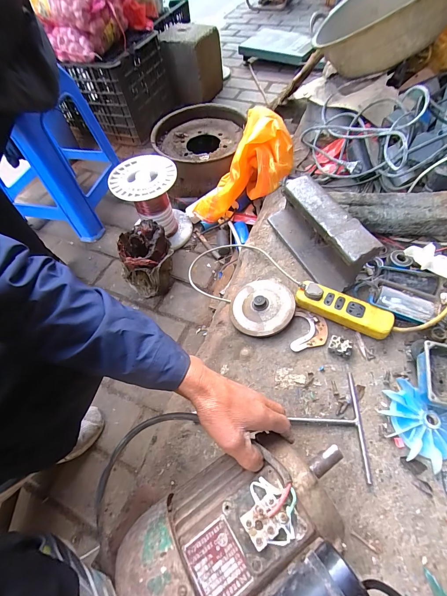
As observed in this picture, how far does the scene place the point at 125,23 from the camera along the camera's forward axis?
1.389 m

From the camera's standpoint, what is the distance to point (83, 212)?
102.5cm

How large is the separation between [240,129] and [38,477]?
130.7 centimetres

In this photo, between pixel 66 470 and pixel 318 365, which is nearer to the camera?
pixel 318 365

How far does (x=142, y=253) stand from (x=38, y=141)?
0.453 meters

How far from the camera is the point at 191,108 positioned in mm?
1223

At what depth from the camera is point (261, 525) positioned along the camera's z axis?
0.292m

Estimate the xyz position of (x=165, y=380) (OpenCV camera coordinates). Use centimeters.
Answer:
(-6.5, 9.2, 31.6)

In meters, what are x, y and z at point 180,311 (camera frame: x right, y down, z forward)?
(-0.132, 0.042, 0.863)

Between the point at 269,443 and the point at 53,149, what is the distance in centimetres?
101.9

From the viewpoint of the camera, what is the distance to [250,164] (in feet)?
3.112

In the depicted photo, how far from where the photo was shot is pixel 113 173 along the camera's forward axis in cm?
89.2

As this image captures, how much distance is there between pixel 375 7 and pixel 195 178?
2.385 ft

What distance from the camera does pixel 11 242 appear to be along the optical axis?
0.935 feet

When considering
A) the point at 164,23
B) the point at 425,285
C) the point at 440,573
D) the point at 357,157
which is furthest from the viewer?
the point at 164,23

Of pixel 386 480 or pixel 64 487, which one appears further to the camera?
pixel 64 487

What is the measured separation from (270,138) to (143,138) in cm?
87.1

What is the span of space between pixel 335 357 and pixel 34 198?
150.0 centimetres

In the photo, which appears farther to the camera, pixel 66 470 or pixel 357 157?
pixel 357 157

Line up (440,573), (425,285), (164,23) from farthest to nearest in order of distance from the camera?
(164,23)
(425,285)
(440,573)

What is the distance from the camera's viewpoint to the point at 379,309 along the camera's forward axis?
57.1cm

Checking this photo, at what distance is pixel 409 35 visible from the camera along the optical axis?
70.7cm

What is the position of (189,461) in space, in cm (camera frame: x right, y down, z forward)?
(-5.9, 28.7, 49.6)
